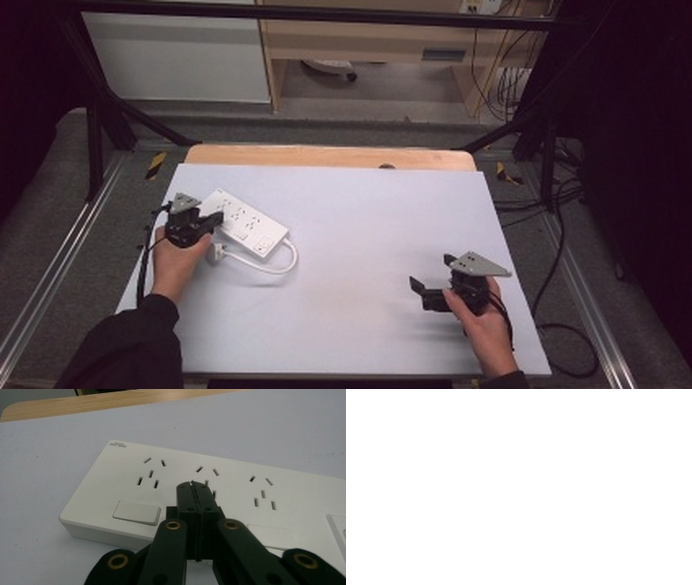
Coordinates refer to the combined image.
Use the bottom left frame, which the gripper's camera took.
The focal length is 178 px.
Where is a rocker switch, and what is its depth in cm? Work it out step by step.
Pixel: (135, 511)
Edges: (116, 507), (159, 516)
Size in the image = √((159 - 116)² + (516 - 507)²) = 44 px
Physical size ≈ 3.0 cm
Depth = focal length × physical size / size in the image = 178 × 3.0 / 44 = 12.1 cm
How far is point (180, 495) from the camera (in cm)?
9.3
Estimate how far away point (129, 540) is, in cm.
11.4
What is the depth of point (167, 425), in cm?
22.7
